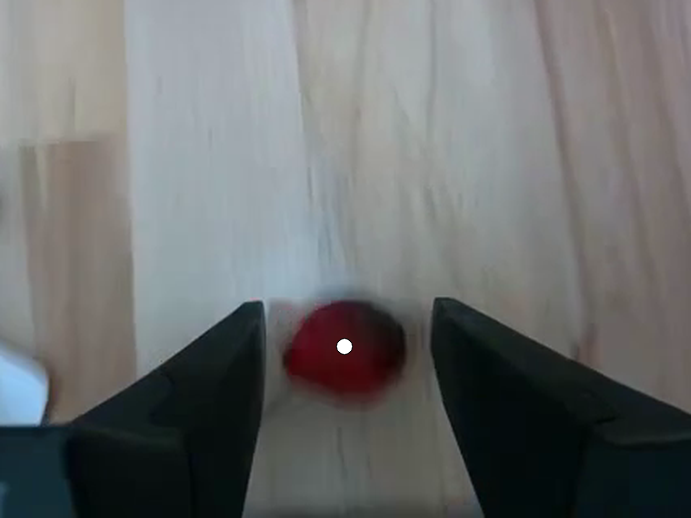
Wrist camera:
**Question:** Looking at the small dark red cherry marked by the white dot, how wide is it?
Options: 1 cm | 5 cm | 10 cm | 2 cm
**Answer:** 2 cm

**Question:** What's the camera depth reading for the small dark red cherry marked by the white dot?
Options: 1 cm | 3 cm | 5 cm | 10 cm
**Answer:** 10 cm

